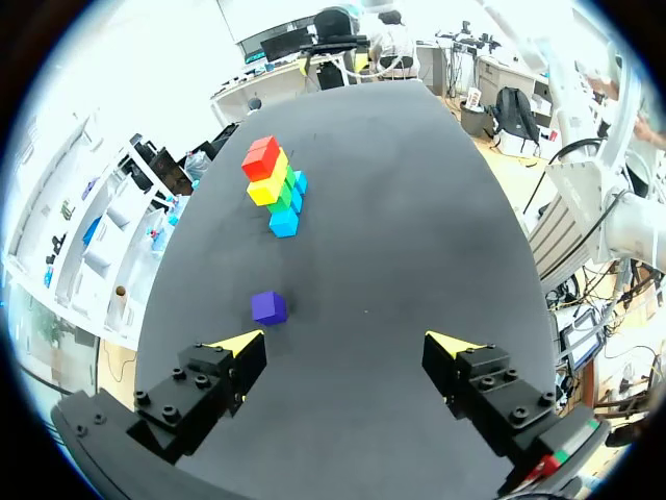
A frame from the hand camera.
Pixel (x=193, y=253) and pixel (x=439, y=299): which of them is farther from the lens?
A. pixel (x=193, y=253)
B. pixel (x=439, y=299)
A.
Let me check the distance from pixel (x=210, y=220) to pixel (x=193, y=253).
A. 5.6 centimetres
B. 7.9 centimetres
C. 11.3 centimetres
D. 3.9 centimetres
B.
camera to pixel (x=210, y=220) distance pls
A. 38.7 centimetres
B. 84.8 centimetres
A.
